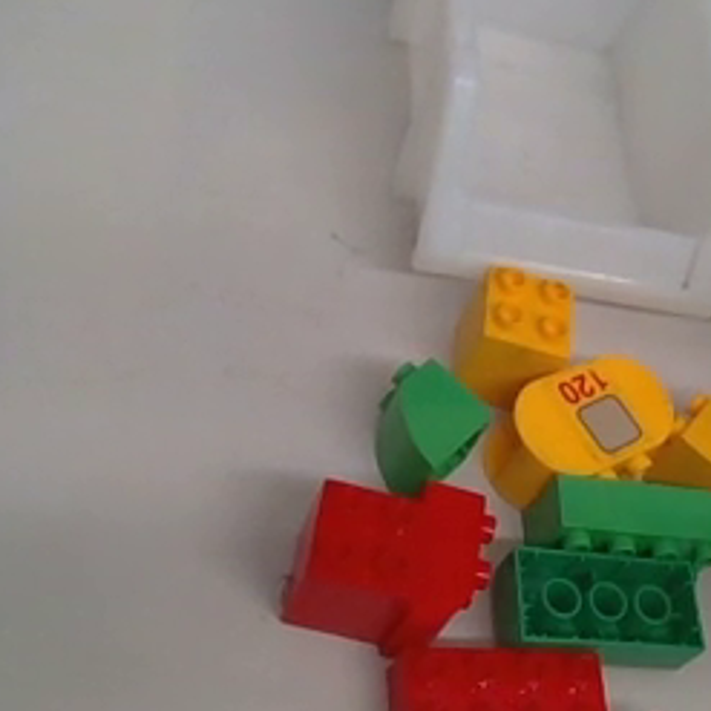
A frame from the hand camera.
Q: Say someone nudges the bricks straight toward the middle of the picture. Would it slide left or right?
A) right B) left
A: B) left
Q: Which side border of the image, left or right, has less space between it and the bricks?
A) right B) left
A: A) right
